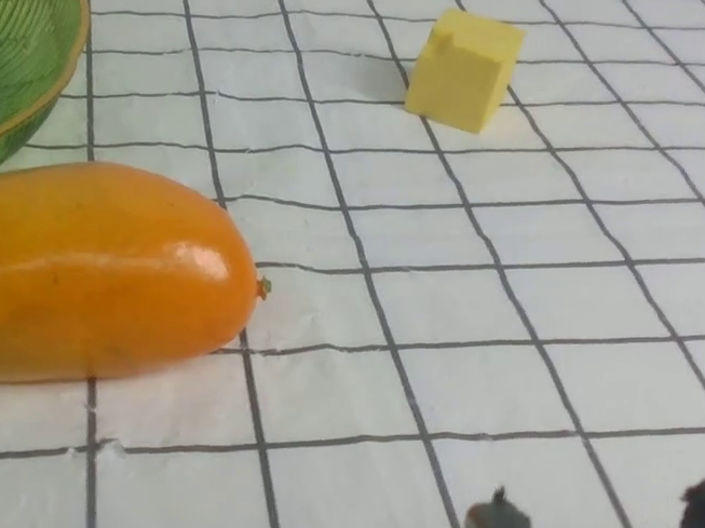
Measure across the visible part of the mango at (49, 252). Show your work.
Actual span ≈ 6.1 cm
Edge pixels: (42, 166), (60, 380)
Span in the image = √((60 − 42)² + (380 − 166)²) = 215 px
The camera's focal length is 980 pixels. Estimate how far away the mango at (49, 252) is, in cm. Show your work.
Depth = focal length × actual span / span in the image = 980 × 6.1 / 215 = 27.8 cm
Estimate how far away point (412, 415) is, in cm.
28.7
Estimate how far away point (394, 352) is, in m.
0.31
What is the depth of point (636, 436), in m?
0.29
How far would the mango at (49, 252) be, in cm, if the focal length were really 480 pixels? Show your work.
Depth = focal length × actual span / span in the image = 480 × 6.1 / 215 = 13.6 cm
